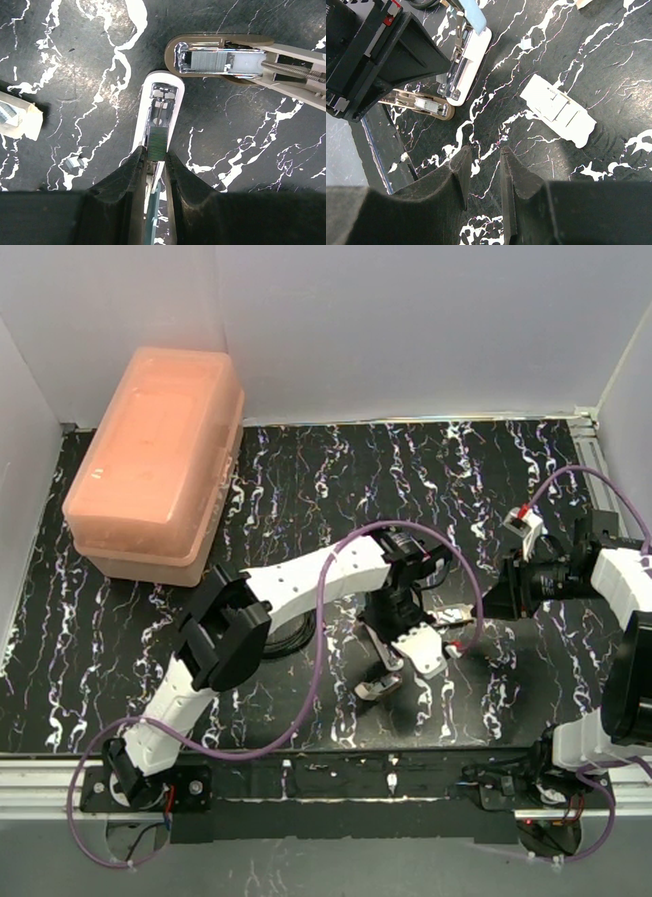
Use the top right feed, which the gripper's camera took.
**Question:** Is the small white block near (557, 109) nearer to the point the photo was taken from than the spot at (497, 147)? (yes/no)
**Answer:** yes

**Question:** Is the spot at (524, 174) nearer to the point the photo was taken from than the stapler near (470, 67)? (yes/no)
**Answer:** yes

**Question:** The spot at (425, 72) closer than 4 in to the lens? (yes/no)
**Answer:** no

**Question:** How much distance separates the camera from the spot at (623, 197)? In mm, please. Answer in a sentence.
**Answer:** Along the camera's viewing axis, the spot at (623, 197) is 32 mm out.

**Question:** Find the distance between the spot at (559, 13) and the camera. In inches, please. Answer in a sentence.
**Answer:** In this image, the depth of the spot at (559, 13) is roughly 8.8 in.

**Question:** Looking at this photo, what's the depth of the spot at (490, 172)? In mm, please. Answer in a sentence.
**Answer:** The depth of the spot at (490, 172) is 262 mm.

